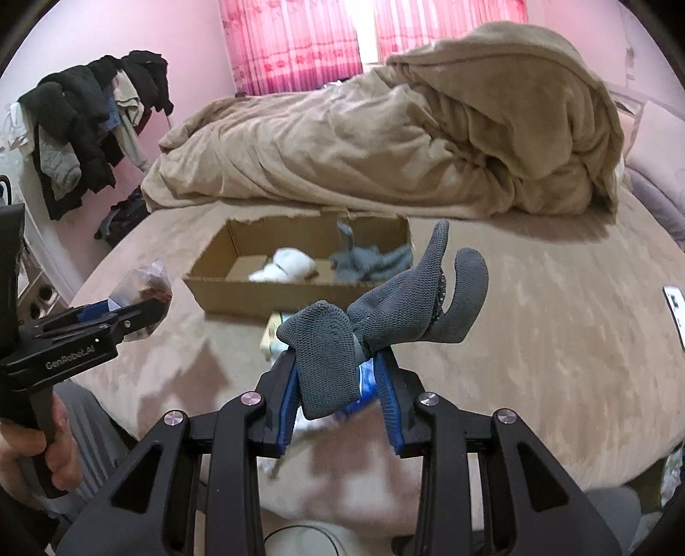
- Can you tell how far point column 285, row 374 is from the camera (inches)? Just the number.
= 3.6
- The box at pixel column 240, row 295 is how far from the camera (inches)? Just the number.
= 10.6
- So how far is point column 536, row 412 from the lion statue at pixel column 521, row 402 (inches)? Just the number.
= Not found
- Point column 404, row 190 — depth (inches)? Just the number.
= 16.8
